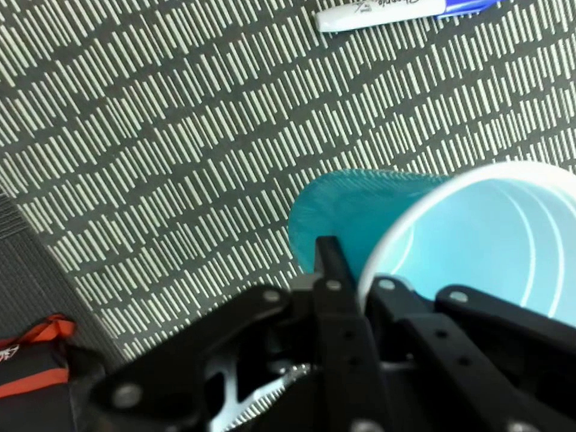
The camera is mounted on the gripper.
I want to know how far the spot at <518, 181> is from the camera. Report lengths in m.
approximately 0.160 metres
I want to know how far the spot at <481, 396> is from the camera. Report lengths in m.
approximately 0.079 metres
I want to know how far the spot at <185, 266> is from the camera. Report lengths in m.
approximately 0.332 metres
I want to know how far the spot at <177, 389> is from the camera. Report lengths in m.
approximately 0.086 metres
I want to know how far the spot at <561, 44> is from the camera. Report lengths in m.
approximately 0.345 metres
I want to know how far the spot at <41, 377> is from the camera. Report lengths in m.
approximately 0.852 metres
